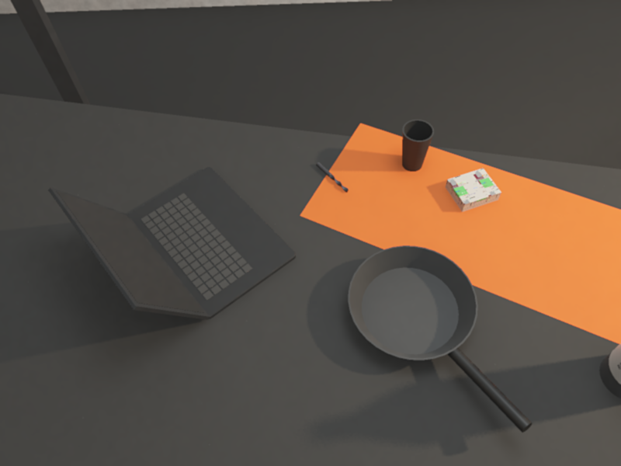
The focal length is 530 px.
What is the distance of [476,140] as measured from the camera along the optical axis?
2.531 meters

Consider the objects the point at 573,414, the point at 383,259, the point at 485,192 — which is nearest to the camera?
the point at 573,414

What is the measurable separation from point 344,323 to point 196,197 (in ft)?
1.461

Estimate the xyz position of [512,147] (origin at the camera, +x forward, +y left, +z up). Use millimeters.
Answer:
(2494, -943, 396)

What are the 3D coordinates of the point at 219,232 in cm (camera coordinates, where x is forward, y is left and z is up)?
(114.3, 19.5, 0.1)

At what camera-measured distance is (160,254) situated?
111.8cm

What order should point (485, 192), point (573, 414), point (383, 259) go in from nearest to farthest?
1. point (573, 414)
2. point (383, 259)
3. point (485, 192)

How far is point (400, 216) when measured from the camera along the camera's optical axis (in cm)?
116.7

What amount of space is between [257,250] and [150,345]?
28.0 centimetres

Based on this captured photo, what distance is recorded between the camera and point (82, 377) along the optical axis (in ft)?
3.227

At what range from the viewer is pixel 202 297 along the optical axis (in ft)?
3.467

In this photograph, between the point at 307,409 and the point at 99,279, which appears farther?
the point at 99,279

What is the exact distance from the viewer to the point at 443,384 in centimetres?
95.3

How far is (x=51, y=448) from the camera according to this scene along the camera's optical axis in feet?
2.995

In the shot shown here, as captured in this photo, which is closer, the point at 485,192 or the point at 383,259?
the point at 383,259

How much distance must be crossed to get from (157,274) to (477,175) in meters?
0.714

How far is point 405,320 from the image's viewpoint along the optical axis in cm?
102.2

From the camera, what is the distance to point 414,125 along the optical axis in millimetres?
1192

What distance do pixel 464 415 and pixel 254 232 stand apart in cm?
54.3

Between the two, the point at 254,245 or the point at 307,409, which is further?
the point at 254,245

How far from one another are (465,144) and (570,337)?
5.447 ft

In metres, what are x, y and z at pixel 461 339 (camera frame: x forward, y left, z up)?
(0.961, -0.271, -0.190)

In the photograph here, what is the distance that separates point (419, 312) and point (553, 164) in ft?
1.690
